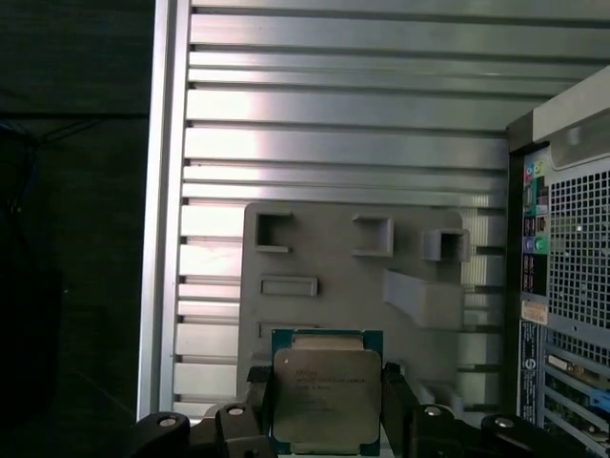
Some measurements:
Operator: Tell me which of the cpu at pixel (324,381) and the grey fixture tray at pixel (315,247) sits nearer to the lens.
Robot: The cpu.
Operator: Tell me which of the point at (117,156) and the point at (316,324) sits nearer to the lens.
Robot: The point at (316,324).
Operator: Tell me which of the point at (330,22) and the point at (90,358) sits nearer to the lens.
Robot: The point at (330,22).
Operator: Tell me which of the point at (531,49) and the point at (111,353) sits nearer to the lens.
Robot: The point at (531,49).
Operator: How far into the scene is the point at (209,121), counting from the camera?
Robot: Close to 389 mm.
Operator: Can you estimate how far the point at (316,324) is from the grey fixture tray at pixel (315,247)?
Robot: About 75 mm.
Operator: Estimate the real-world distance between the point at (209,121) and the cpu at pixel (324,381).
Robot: About 314 mm.
